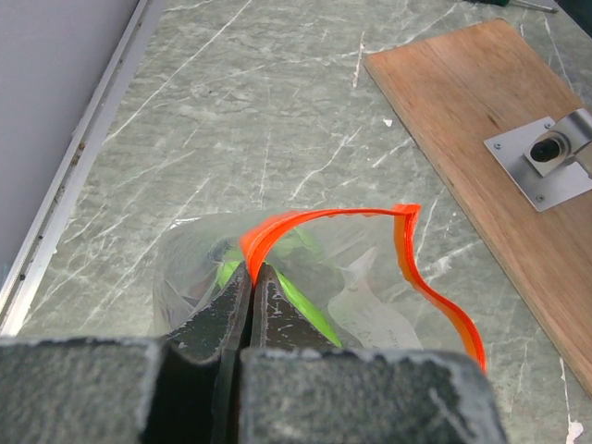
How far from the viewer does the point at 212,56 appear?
0.513m

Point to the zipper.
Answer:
[409,258]

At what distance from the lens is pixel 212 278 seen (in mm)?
386

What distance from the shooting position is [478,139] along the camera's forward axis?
47.3 centimetres

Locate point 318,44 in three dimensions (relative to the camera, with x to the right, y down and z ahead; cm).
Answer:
(3.0, -23.7, 53.7)

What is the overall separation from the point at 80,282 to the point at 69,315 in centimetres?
3.3

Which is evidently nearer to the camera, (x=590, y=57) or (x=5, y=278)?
(x=5, y=278)

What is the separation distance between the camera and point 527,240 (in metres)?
0.421

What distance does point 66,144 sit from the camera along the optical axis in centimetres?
46.7

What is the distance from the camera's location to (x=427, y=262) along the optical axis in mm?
415

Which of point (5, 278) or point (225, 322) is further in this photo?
point (5, 278)

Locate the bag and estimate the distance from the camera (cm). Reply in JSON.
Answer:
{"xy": [190, 268], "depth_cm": 38.6}

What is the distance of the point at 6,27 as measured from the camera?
0.360 meters

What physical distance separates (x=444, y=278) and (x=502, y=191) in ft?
0.406

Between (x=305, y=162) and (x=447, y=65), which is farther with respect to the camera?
(x=447, y=65)

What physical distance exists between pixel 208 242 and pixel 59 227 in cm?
15.9

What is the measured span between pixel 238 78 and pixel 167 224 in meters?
0.214

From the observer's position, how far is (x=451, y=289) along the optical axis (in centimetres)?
40.4

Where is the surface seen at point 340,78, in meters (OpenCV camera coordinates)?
(0.057, -0.184, 0.514)
